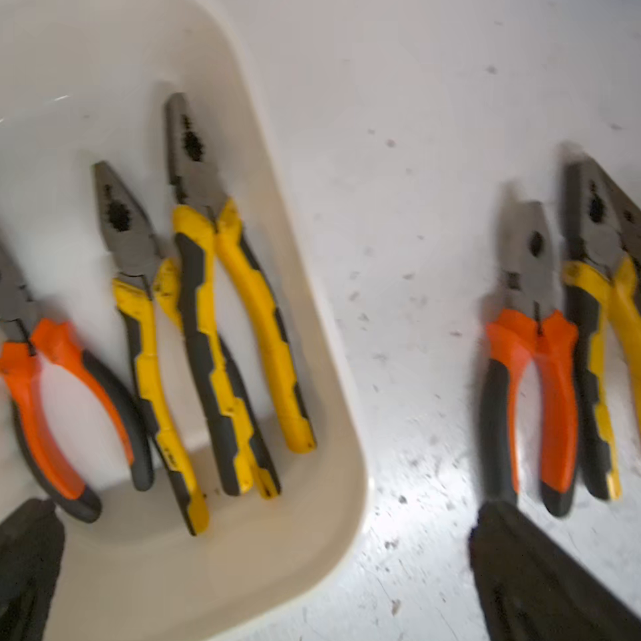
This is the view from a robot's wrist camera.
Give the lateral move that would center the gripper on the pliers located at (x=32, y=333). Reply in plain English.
The left-right offset of the pliers located at (x=32, y=333) with respect to the end effector is 111 mm to the left.
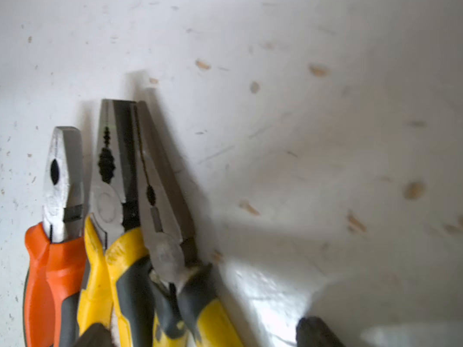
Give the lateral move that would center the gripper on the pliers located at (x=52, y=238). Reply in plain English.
The left-right offset of the pliers located at (x=52, y=238) with respect to the end effector is 81 mm to the left.
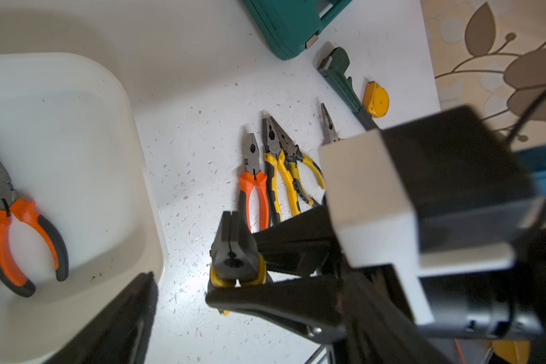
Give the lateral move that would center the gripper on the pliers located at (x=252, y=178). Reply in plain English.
The left-right offset of the pliers located at (x=252, y=178) with respect to the end effector is 4 mm to the right.
